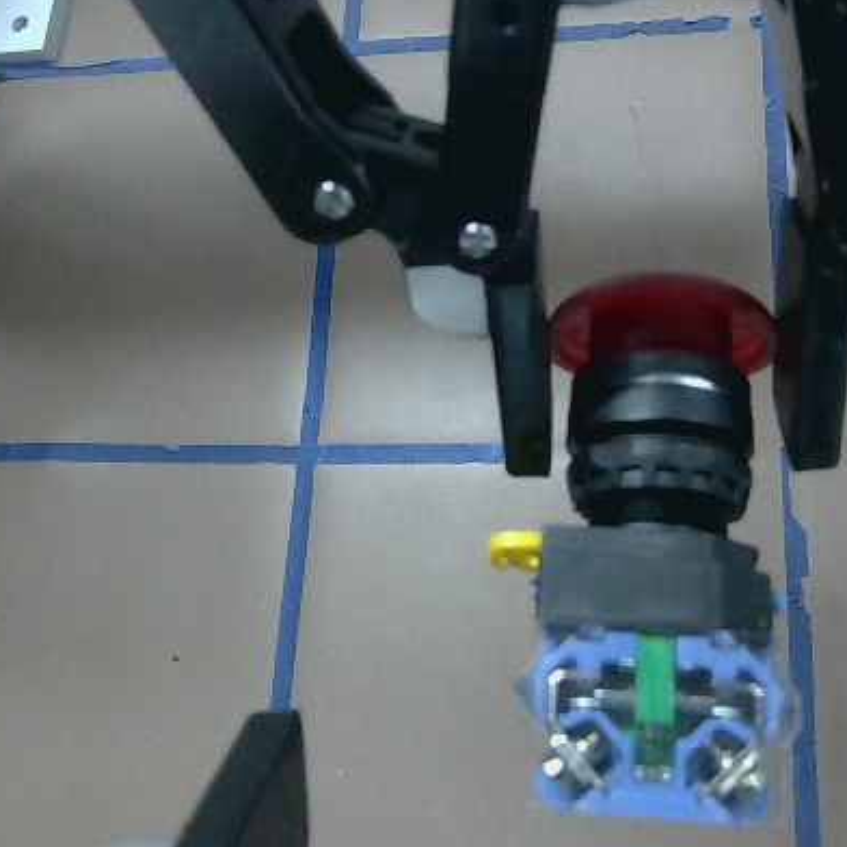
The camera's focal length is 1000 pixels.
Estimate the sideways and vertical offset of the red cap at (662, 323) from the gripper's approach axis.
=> Right 1.0cm, up 6.4cm
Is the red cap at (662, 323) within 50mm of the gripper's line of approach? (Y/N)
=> N
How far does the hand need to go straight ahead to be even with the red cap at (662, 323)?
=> About 0.9cm
